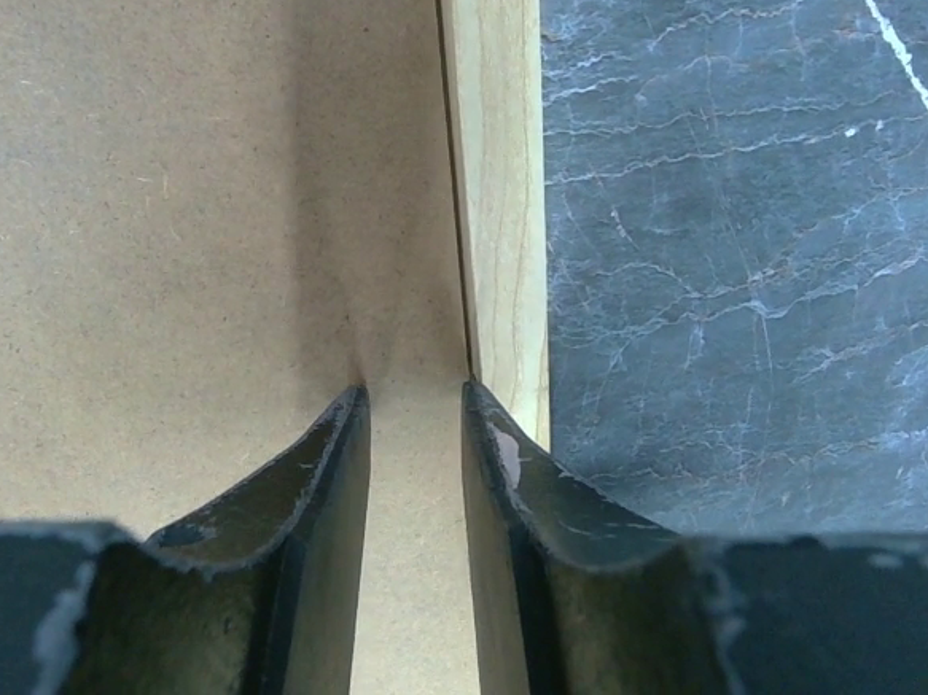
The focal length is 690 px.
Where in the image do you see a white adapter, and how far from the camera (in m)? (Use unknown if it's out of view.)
unknown

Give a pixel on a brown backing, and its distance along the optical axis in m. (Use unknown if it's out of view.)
(54, 170), 0.12 metres

